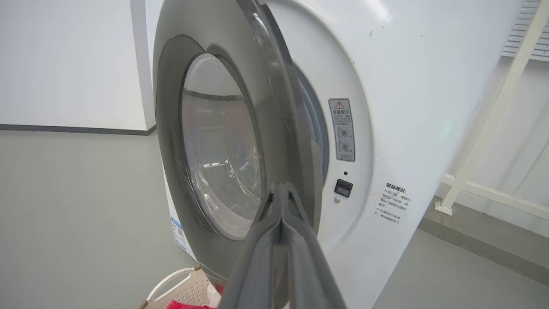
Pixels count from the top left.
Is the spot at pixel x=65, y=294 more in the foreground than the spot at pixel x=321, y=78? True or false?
False.
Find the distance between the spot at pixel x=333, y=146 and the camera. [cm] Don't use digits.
Twenty-nine centimetres.
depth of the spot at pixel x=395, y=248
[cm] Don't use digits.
Twenty-six centimetres.
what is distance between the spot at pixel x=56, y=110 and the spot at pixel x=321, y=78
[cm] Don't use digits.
One hundred seventy-seven centimetres.
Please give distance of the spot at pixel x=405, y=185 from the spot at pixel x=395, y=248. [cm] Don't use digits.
Nine centimetres.
